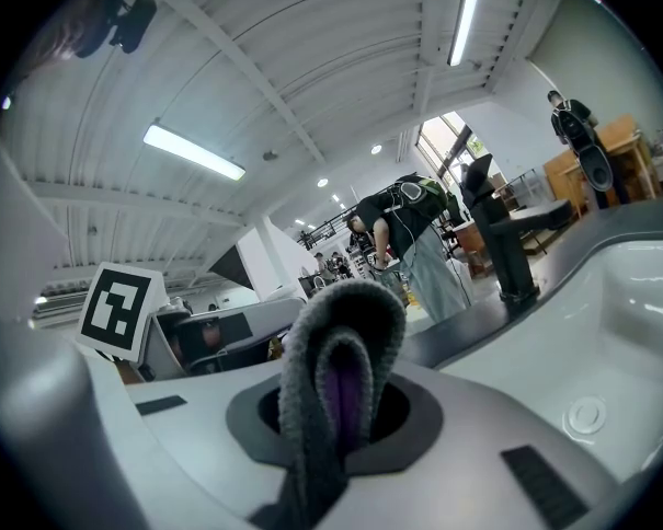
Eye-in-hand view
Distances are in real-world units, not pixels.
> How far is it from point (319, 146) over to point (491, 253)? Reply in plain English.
The segment joining point (319, 146) and point (491, 253) has a length of 2.901 m.
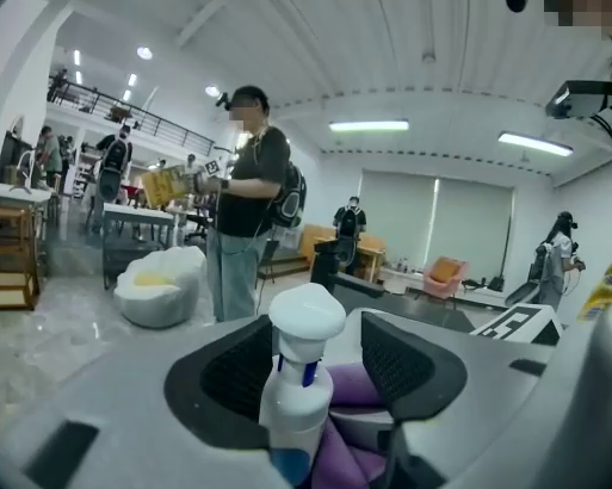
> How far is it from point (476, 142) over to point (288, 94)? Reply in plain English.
The segment joining point (476, 142) and point (288, 94) has a length of 3.323 m.
